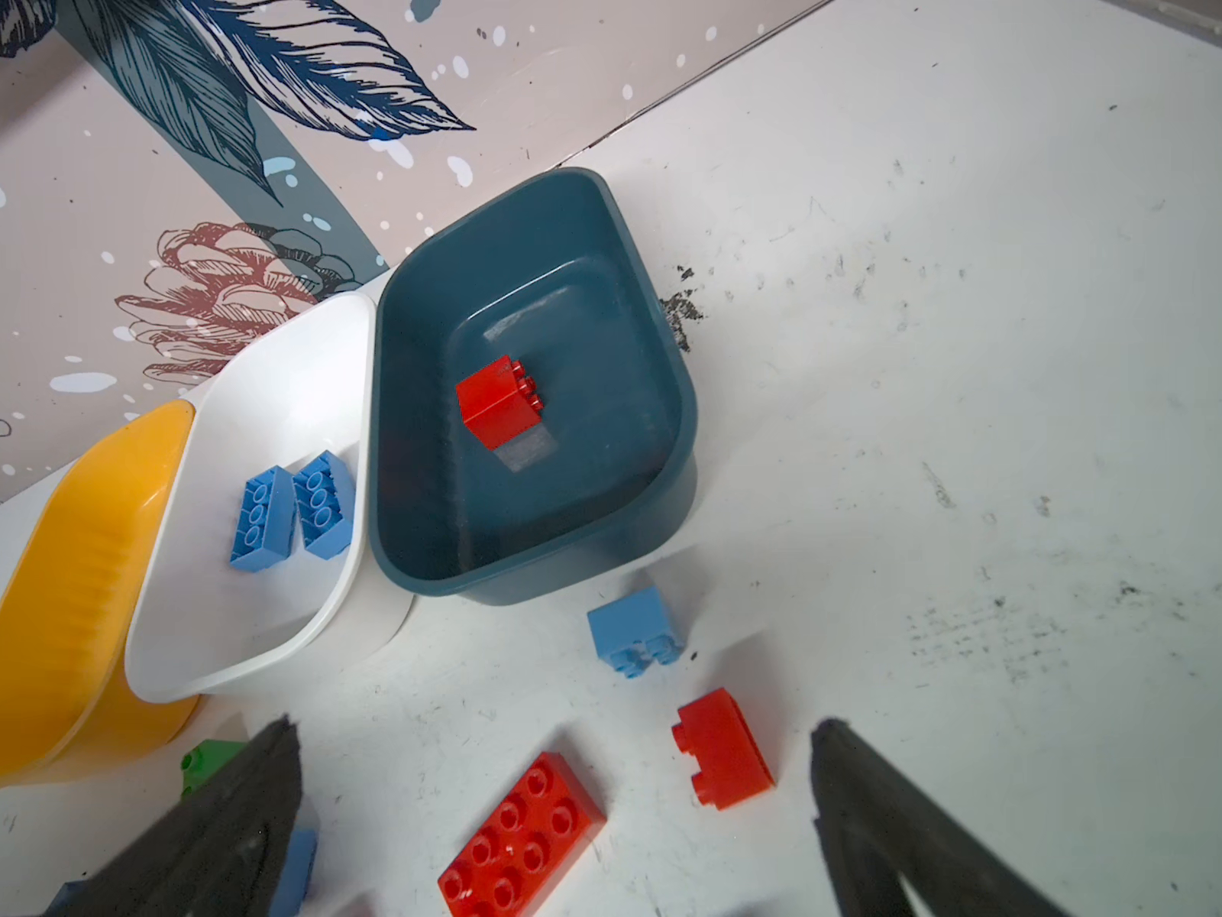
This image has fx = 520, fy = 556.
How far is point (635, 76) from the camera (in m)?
0.451
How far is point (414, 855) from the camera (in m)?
0.235
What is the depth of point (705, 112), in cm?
40.1
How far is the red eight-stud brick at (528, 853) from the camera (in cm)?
19.3
